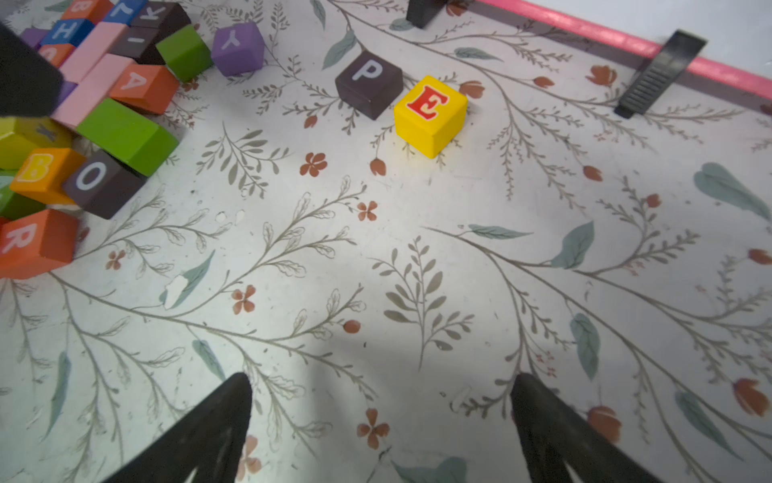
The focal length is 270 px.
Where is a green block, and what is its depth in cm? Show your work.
Location: (119, 129)
Endpoints: (114, 156), (141, 115)
Size in the image = sqrt((141 - 114)^2 + (156 - 115)^2) = 49 px
Physical size: about 2.9 cm
Distance = focal length * physical size / size in the image = 270 * 2.9 / 49 = 16.0 cm
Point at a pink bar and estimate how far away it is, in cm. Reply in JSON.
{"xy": [609, 37], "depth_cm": 14.0}
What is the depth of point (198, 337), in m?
0.134
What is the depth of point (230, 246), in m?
0.150
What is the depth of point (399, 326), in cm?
12.4
